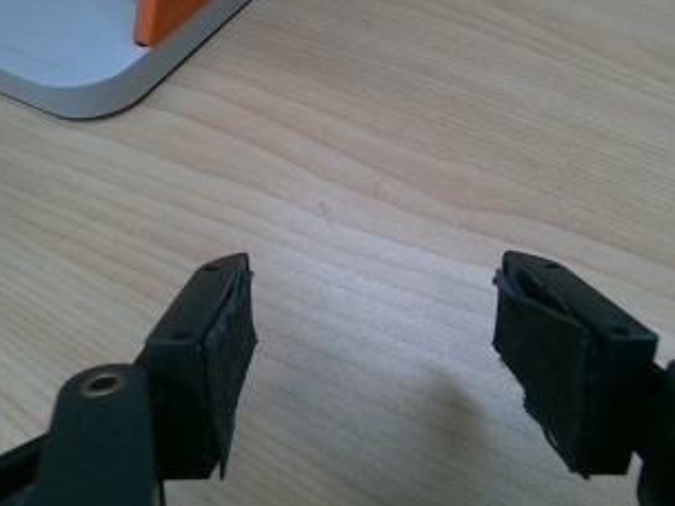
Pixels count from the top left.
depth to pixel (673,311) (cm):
13.1
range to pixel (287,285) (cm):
13.1
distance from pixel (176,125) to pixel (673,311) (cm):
16.1
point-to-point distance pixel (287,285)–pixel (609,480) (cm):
8.7
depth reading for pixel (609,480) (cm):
10.3
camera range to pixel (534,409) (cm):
8.3
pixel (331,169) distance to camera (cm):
15.4
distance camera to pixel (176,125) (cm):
16.3
